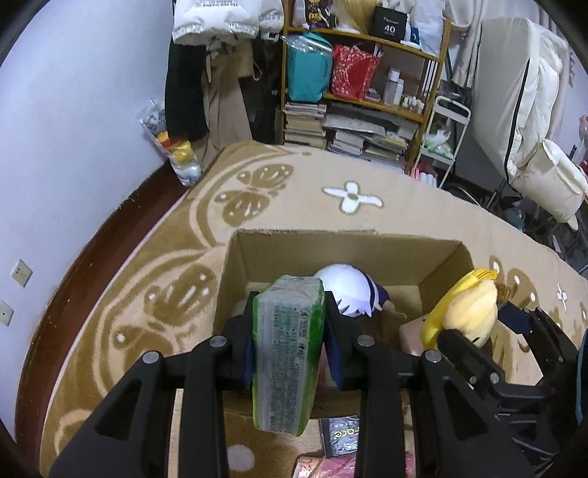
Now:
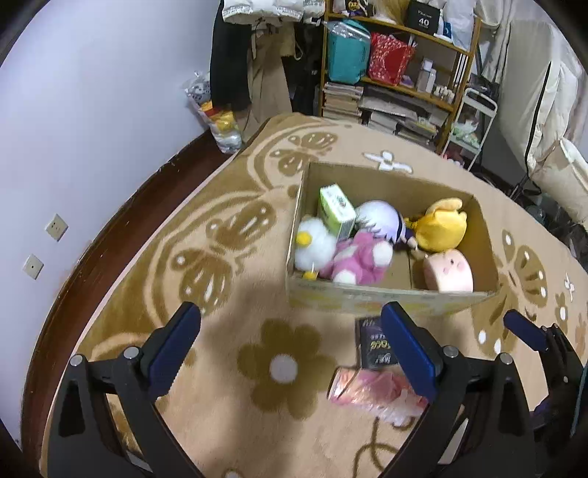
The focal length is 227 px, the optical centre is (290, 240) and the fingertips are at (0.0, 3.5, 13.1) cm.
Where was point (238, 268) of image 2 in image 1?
[179, 349]
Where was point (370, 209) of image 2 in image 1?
[330, 279]
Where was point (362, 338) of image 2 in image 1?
[325, 428]
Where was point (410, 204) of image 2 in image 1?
[381, 264]
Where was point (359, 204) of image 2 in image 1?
[314, 272]
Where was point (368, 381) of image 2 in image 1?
[333, 471]
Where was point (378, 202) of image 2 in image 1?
[339, 267]
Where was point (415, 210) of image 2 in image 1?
[389, 271]
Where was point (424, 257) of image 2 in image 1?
[400, 326]
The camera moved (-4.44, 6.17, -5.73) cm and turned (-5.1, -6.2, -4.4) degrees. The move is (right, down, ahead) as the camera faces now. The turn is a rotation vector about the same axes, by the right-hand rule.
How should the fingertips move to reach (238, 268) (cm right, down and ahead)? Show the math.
Match in image 1: (179, 349)
Lens distortion: too large to triangulate
Depth ≈ 30.4 cm
Right of the camera ≈ -7.1 cm
Down from the camera ≈ 3.9 cm
Offset = (right, down, depth) - fingertips = (-7.1, 3.9, 30.4) - (0.0, 3.5, 13.1) = (-7.1, 0.4, 17.3) cm
Between the fingers? no
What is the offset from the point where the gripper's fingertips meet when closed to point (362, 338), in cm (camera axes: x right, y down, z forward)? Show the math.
Match in image 1: (325, 428)
Lens distortion: too large to triangulate
Depth ≈ 23.8 cm
Right of the camera ≈ 8.4 cm
Down from the camera ≈ 11.4 cm
Offset = (right, down, depth) - fingertips = (8.4, 11.4, 23.8) - (0.0, 3.5, 13.1) = (8.4, 7.9, 10.7) cm
Between the fingers? no
